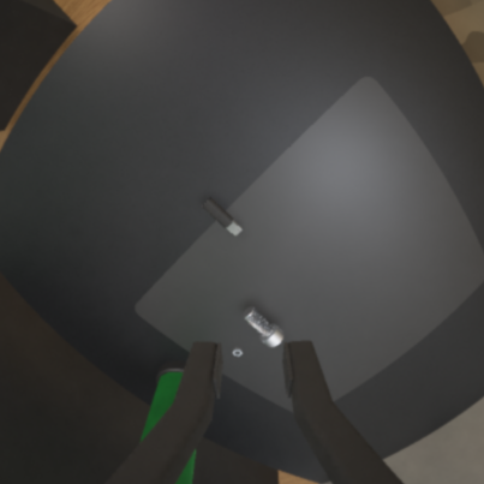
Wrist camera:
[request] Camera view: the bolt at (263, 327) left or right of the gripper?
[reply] right
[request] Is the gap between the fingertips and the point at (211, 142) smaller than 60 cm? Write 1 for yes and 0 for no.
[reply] 1
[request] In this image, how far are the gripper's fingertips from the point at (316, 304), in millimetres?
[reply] approx. 304 mm
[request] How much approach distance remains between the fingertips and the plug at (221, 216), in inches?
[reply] approx. 9.2 in
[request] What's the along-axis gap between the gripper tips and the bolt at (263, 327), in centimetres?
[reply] approx. 22.2 cm
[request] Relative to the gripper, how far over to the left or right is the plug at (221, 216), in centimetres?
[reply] 3.4 cm to the left
